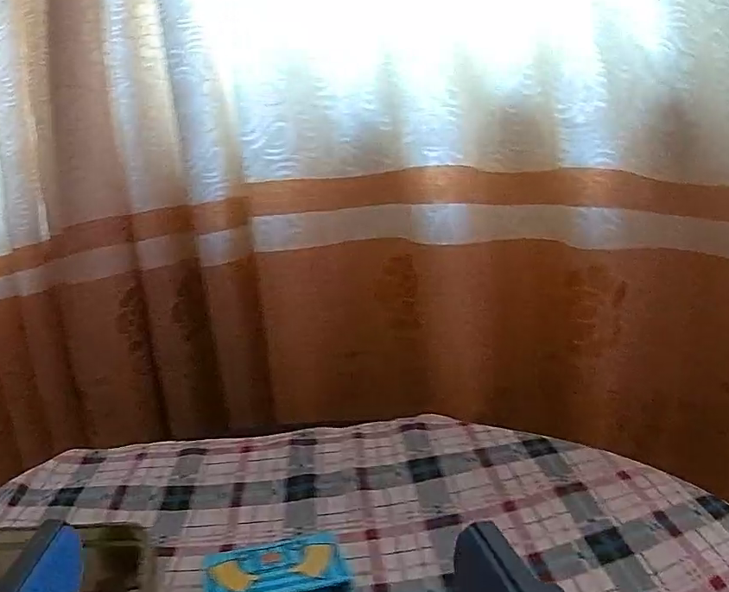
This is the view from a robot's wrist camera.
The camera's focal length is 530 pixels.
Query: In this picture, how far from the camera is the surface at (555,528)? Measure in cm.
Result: About 25.7 centimeters.
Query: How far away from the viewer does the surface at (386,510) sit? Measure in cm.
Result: About 29.2 centimeters.
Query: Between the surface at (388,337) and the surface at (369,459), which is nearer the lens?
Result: The surface at (369,459).
